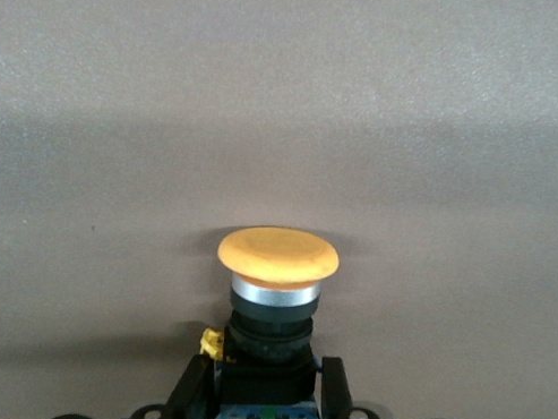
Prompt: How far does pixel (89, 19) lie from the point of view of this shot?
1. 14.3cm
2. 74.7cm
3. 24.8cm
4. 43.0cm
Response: 1.

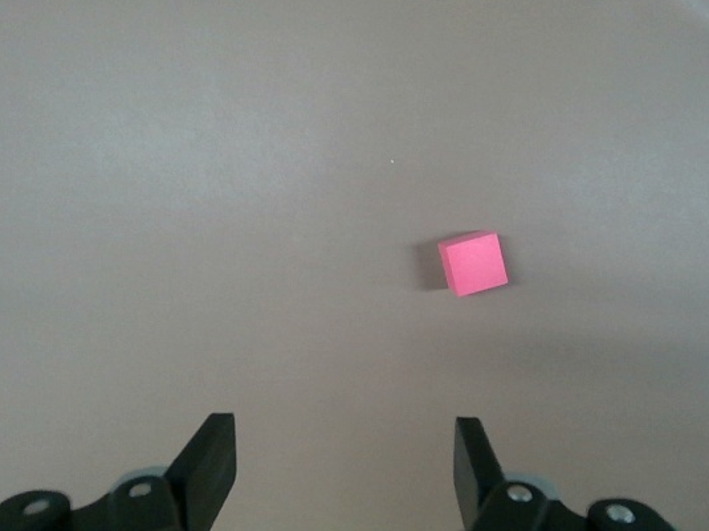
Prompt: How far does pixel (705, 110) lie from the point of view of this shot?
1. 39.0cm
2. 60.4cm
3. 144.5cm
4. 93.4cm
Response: 2.

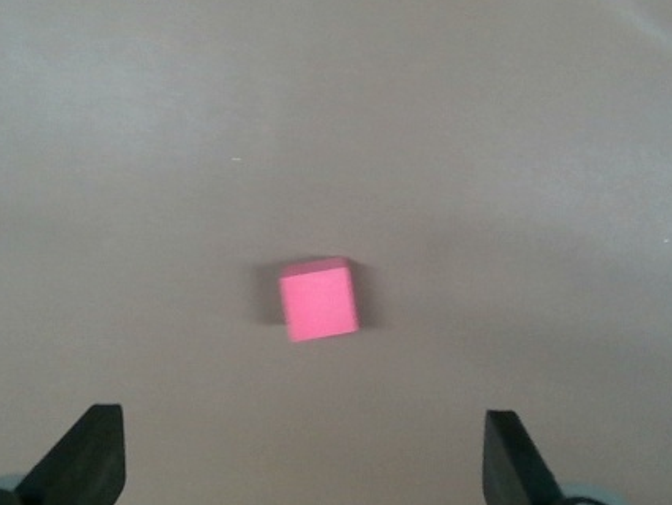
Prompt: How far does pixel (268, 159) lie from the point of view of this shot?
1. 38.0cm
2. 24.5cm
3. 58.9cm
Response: 3.

